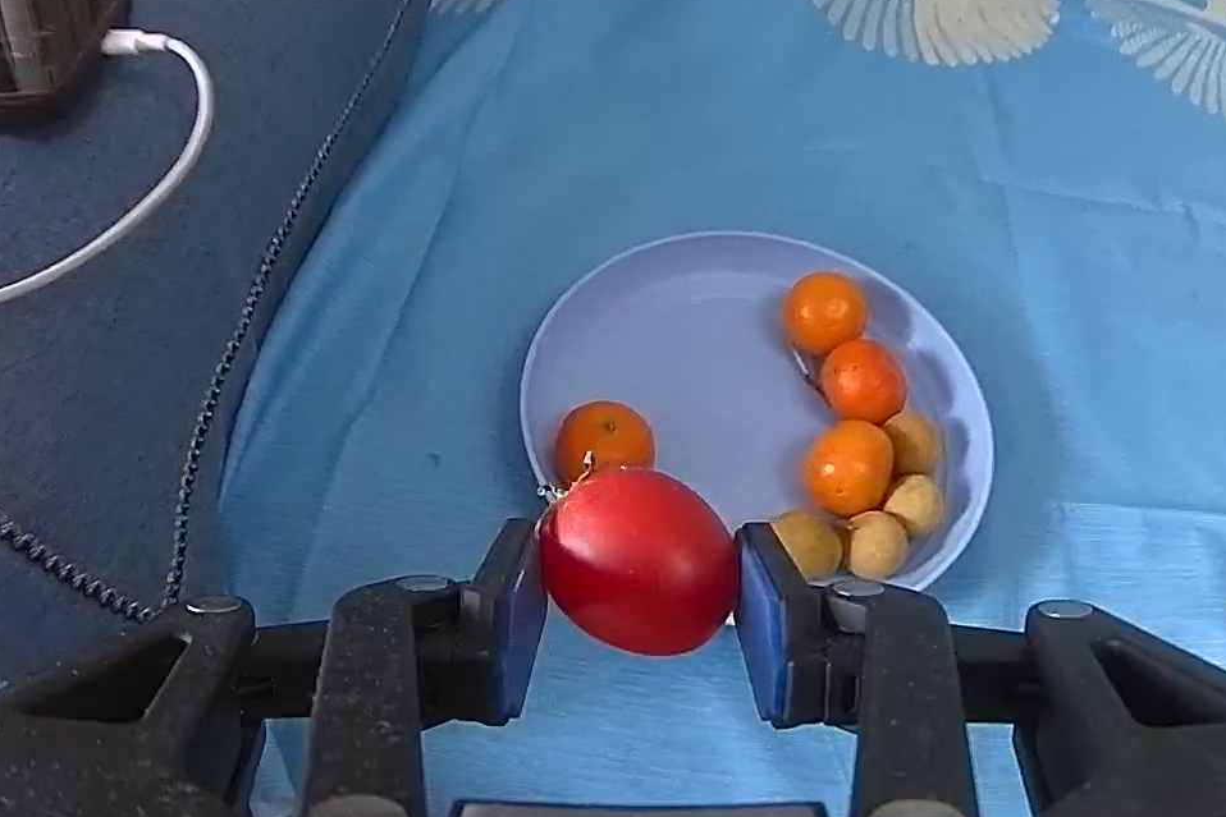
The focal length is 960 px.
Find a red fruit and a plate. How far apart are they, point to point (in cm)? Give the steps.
Red fruit: pixel (639, 558), depth: about 13.4 cm
Plate: pixel (673, 333), depth: about 41.8 cm
Difference across the image: about 3.0 cm
Depth difference = 41.8 - 13.4 = 28.4 cm
Straight-line distance = sqrt(difference across the image^2 + depth difference^2) = sqrt(3.0^2 + 28.4^2) = 28.6 cm
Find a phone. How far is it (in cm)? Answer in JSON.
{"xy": [13, 50], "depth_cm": 26.6}
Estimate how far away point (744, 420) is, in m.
0.396
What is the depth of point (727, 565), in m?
0.137
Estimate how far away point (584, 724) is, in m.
0.312
